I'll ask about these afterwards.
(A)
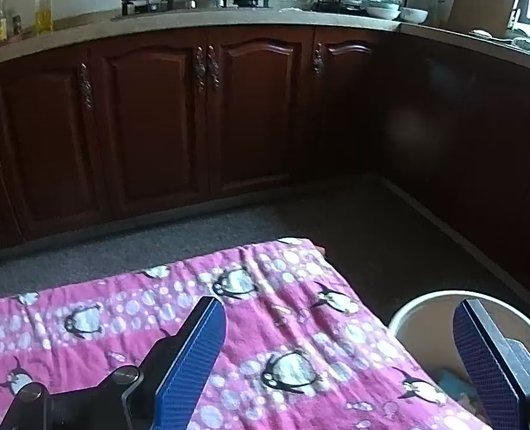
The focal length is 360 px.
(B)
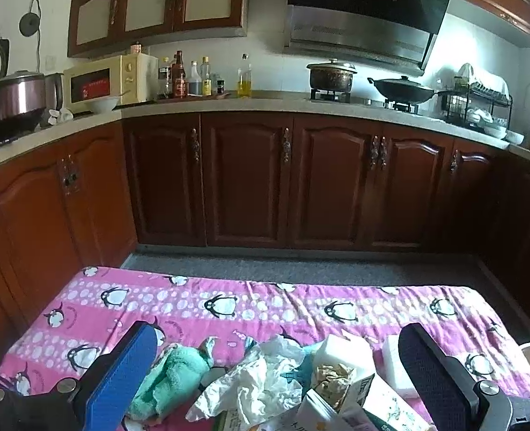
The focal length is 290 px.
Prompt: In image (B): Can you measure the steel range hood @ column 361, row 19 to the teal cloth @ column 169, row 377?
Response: 1.83 m

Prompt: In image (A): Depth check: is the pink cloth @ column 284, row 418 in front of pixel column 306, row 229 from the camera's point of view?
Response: yes

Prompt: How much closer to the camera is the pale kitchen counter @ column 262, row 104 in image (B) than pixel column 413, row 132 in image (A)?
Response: 0.22 m

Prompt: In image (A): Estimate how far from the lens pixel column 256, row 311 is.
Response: 0.39 m

